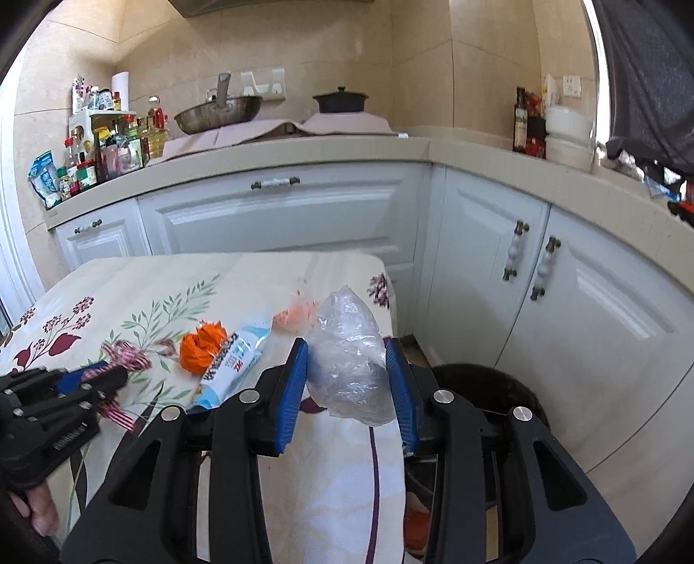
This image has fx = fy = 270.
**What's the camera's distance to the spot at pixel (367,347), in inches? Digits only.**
4.9

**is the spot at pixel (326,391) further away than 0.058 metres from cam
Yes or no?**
Yes

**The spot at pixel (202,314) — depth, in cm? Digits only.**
28.6

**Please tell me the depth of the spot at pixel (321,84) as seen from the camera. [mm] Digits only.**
924

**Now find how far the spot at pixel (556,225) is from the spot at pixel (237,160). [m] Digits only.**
0.651

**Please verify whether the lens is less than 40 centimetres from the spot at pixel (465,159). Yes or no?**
No

